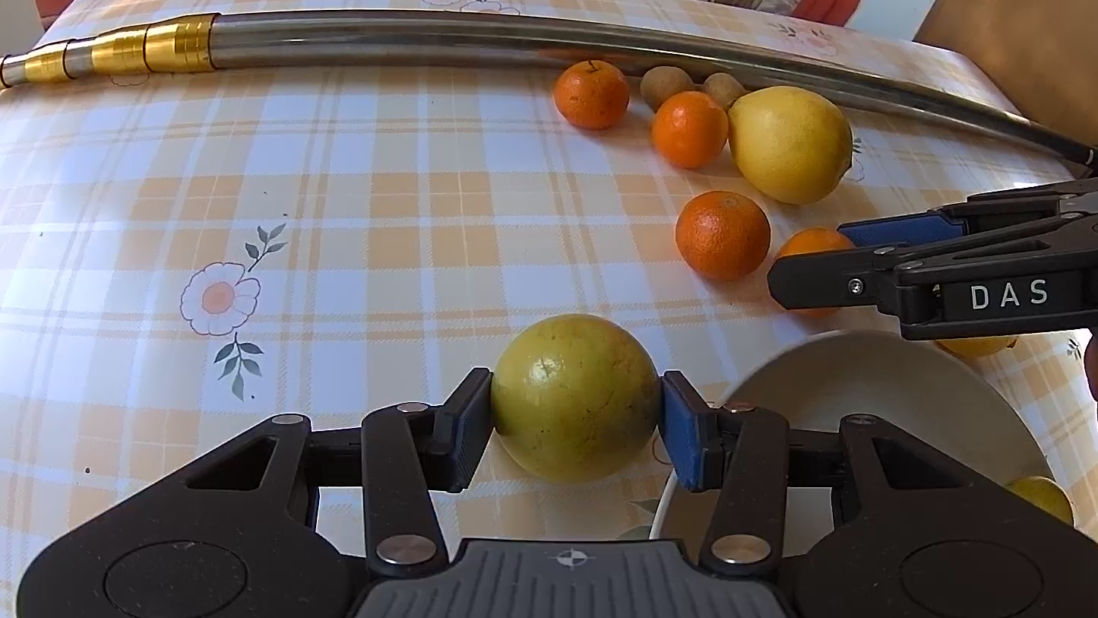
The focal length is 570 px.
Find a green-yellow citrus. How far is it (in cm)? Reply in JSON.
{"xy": [574, 407], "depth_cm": 12.6}
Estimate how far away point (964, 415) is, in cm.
18.7
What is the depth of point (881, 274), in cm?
15.0
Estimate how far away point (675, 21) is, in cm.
37.3
